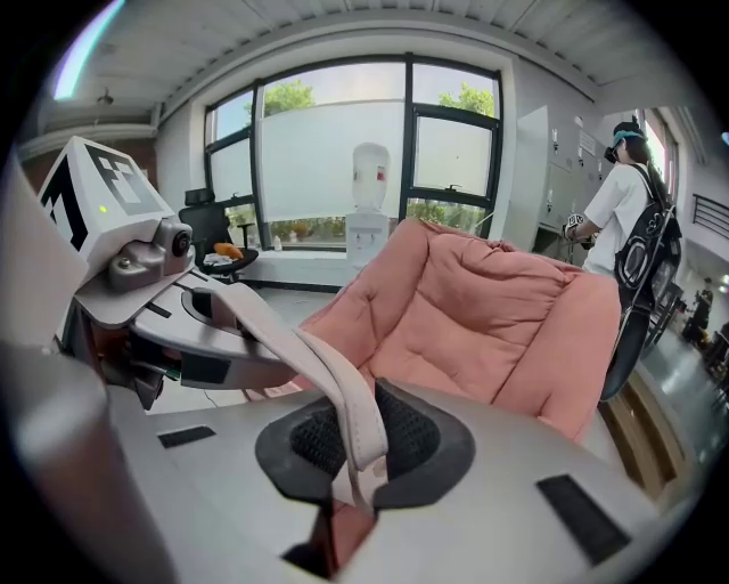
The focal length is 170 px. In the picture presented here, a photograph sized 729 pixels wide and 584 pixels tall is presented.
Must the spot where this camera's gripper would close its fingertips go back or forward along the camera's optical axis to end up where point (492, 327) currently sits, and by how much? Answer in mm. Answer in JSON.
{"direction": "forward", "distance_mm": 257}

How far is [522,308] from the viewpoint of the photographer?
0.315 meters

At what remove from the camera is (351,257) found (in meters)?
1.398

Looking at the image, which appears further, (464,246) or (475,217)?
(475,217)

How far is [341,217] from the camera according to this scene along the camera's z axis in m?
1.880

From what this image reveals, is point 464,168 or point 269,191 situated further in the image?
point 269,191

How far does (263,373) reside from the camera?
8.2 centimetres

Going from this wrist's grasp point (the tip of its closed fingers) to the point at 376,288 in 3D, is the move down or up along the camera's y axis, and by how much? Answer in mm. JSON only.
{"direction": "up", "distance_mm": 72}

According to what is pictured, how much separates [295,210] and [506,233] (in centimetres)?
226.2

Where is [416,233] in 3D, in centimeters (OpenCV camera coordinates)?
(15.3, -20.0, 53.8)

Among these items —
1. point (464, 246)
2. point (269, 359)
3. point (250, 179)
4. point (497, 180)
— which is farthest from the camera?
point (250, 179)

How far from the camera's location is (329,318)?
488 millimetres

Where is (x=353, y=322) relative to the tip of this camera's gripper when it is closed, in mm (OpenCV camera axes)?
(-39, 28, 391)

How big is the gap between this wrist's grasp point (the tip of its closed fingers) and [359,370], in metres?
0.461

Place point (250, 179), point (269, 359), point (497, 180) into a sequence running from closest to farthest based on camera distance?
point (269, 359), point (497, 180), point (250, 179)

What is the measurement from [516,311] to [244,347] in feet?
1.540

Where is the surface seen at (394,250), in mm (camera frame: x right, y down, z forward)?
(80, -139, 535)

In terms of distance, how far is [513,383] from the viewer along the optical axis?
279 millimetres

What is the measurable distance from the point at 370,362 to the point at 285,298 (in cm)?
165.0

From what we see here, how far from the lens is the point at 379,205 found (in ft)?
4.148

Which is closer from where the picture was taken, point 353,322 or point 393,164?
point 353,322

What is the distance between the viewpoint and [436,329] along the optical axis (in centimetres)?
46.8

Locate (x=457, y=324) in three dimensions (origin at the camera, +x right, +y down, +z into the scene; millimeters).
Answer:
(241, 82, 442)

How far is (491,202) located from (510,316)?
5.956 ft

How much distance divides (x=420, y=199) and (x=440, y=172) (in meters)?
0.338

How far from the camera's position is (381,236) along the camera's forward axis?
127.6cm

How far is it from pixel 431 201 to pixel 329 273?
1331mm
